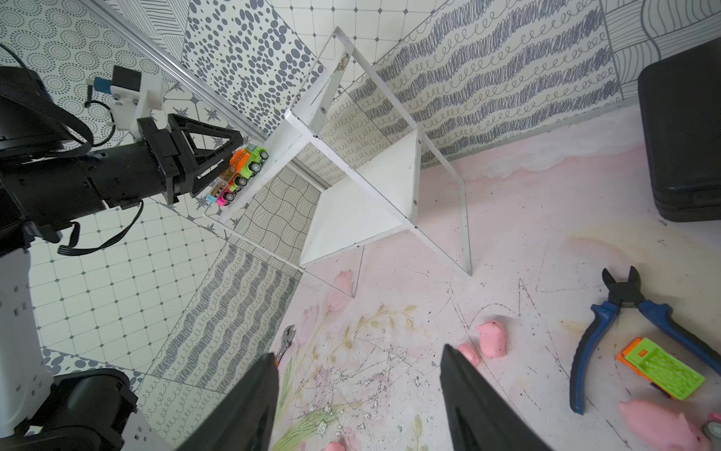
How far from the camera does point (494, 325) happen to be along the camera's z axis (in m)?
0.331

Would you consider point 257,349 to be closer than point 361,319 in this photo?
No

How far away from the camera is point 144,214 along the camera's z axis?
65.3 cm

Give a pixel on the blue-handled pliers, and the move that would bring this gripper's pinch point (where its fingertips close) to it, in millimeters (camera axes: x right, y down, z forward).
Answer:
[623,292], offset (280, 20, 170)

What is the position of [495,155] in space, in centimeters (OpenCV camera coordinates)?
(27.8, -12.2, 50.6)

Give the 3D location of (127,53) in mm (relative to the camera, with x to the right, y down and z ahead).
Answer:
(-603, -408, 660)

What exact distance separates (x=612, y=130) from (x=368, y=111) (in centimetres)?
44.0

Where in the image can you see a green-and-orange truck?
[663, 371]

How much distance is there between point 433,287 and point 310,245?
25.7 cm

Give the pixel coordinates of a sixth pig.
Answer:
(663, 426)

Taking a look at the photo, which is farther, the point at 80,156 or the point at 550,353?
the point at 550,353

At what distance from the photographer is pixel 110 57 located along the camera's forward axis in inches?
25.13

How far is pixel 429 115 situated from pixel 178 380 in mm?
879

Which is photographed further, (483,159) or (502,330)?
(483,159)

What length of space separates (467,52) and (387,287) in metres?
0.431

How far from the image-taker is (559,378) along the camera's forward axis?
28.0cm

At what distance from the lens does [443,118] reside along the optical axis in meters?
0.546

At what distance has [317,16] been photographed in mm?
469

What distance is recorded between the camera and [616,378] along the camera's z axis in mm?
251

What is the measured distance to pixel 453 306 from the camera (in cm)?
41.2
